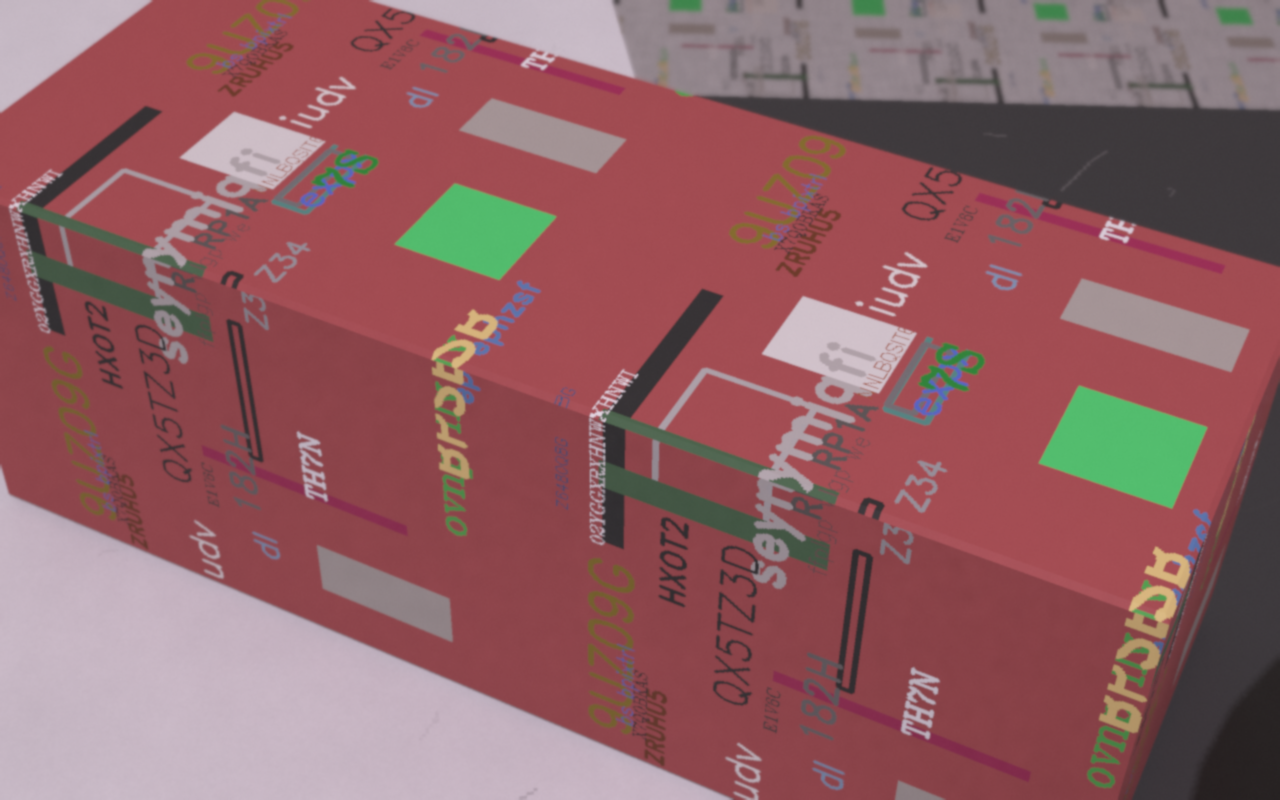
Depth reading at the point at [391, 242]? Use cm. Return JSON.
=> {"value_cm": 28.1}
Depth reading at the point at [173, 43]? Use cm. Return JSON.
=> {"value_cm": 31.9}
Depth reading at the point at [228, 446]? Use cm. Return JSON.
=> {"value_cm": 29.8}
